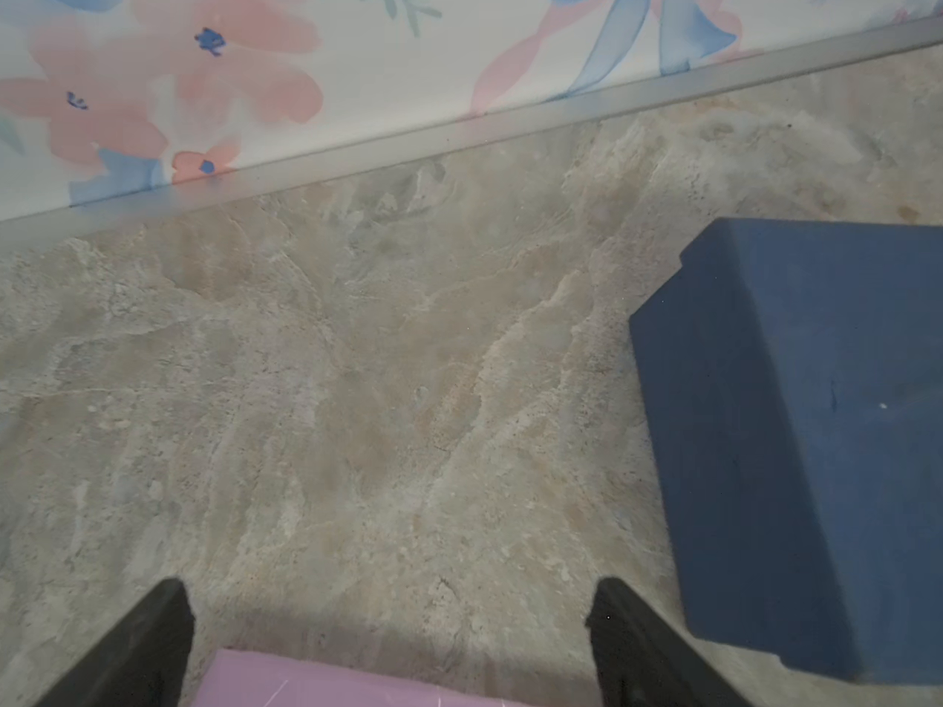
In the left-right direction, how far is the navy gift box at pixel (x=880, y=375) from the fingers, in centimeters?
Looks like 15.2 cm right.
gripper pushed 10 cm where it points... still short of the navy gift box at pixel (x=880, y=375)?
nope
